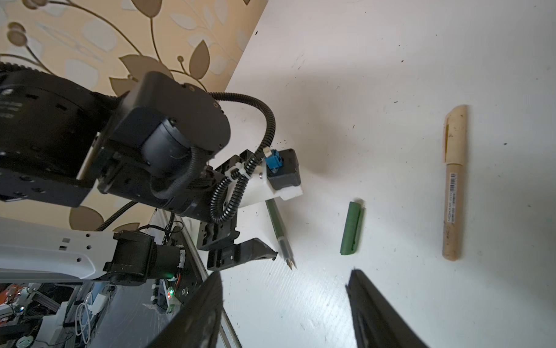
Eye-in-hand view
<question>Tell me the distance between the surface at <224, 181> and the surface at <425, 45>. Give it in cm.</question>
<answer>29 cm.</answer>
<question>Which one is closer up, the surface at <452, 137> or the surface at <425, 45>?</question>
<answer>The surface at <452, 137>.</answer>
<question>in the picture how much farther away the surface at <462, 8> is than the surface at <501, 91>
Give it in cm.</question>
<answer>5 cm.</answer>
